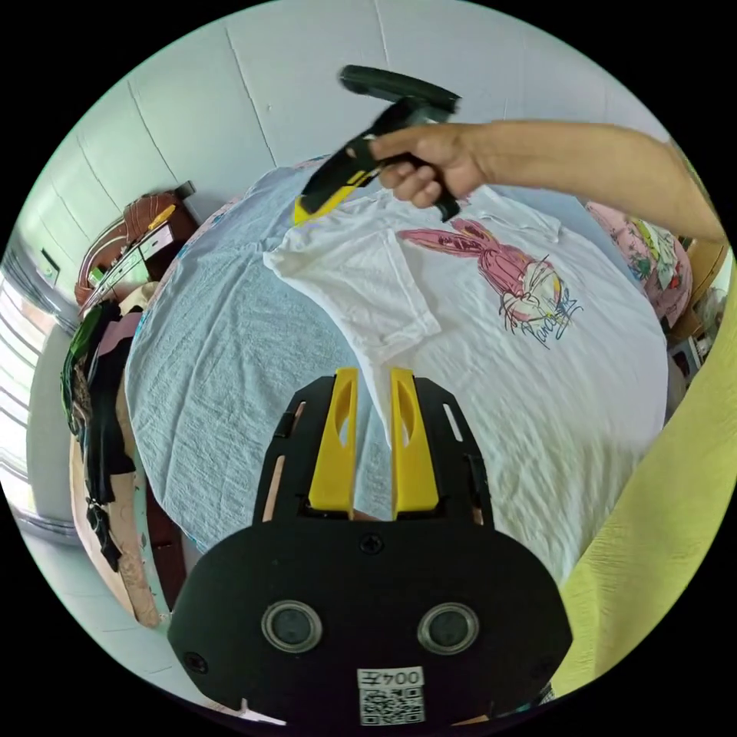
(1) Need depth of the spot at x=179, y=356 from the camera. Give it in cm. Digits only.
Solution: 34.6
(2) Depth reading at the spot at x=434, y=226, in cm? Digits only.
Solution: 38.0
(3) Please tell me the depth of the spot at x=277, y=253 as seen from the camera. Give it in cm. Digits only.
Solution: 39.4
(4) Tell me the distance between the camera and the spot at x=292, y=230. Give it in cm. Digits only.
Solution: 40.9
(5) For my depth test, please say which of the spot at x=324, y=441 and the spot at x=220, y=349 is the farther object.
Solution: spot at x=220, y=349
(6) Is the spot at x=470, y=216 less than 20 centimetres out from the lens?
Solution: No
